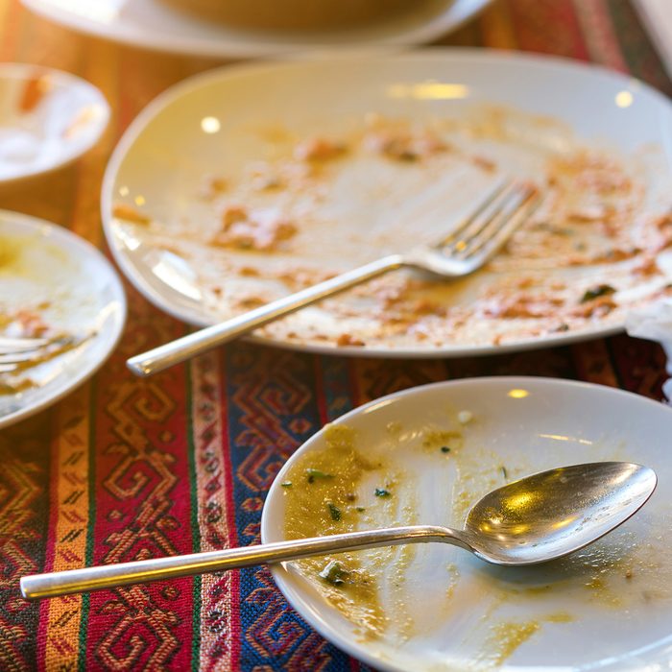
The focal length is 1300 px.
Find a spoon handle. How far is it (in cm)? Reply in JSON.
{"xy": [225, 560], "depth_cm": 36.9}
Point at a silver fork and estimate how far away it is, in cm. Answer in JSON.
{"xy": [428, 258], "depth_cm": 53.4}
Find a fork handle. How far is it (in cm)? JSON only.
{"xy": [254, 318], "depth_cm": 46.6}
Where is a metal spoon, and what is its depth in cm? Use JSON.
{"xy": [487, 529], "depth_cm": 39.7}
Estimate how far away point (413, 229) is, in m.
0.571
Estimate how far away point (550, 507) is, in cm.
40.2
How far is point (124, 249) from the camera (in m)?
0.518
